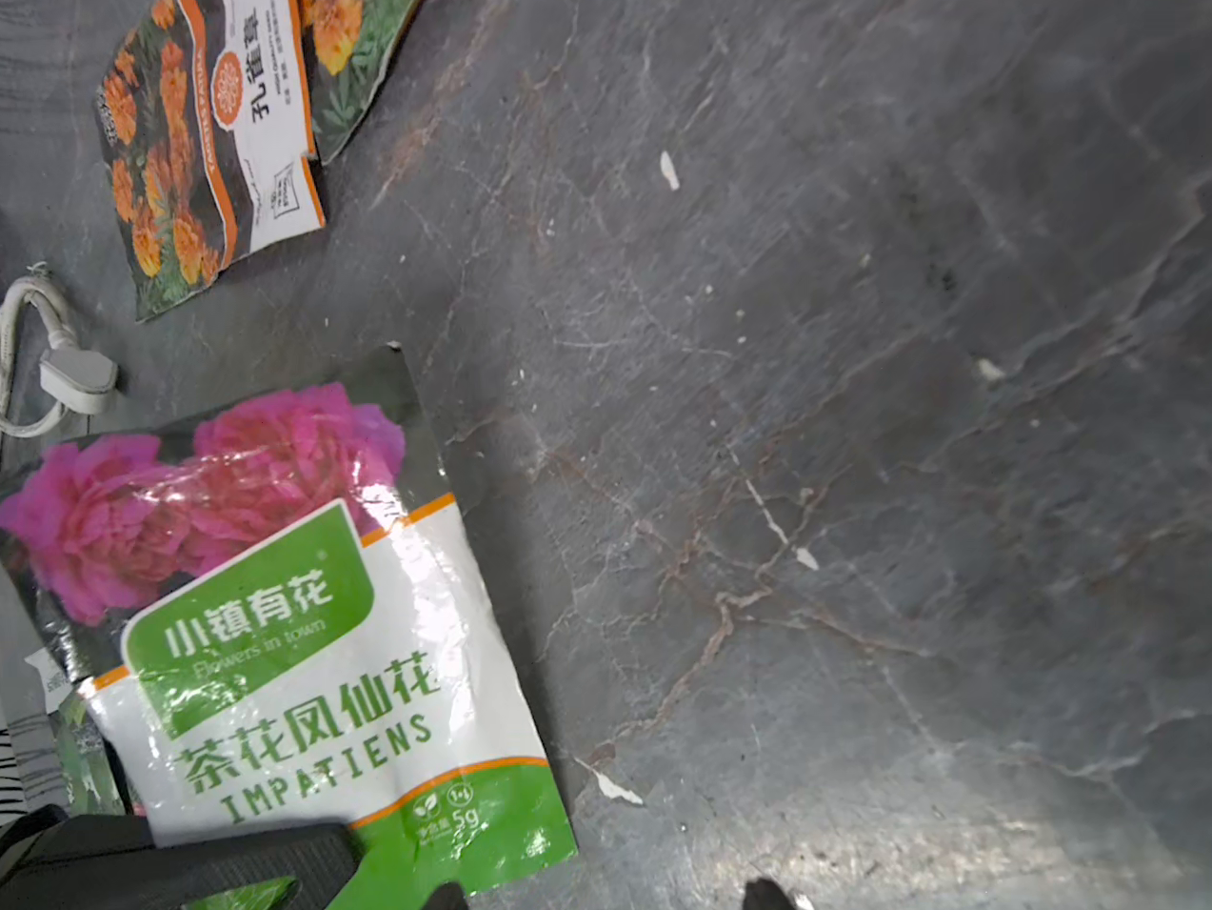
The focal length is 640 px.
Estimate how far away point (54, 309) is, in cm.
36.5
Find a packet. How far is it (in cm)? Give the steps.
Position in the image: (236, 557)
Opposite edges: (105, 736), (484, 590)
Span in the image = √((484 - 105)² + (736 - 590)²) = 406 px
Physical span ≈ 10.0 cm
Depth = focal length · physical span / span in the image = 640 · 10.0 / 406 = 15.8 cm
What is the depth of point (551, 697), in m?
0.19
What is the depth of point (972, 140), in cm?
11.5
